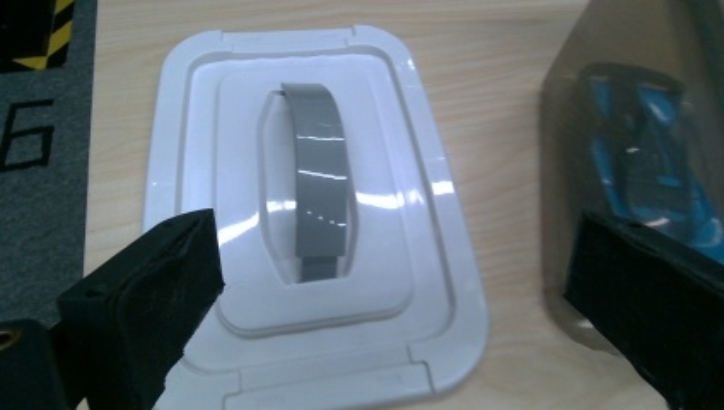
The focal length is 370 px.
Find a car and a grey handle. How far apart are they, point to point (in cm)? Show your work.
Car: pixel (649, 163), depth ≈ 17.5 cm
Grey handle: pixel (315, 181), depth ≈ 17.1 cm
Offset in the image plane ≈ 15.9 cm
Depth offset = 17.5 − 17.1 = 0.4 cm
Distance = √(offset in the image plane² + depth offset²) = √(15.9² + 0.4²) = 15.9 cm
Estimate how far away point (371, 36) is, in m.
0.270
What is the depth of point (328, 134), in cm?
17.9
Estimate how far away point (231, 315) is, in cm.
17.5
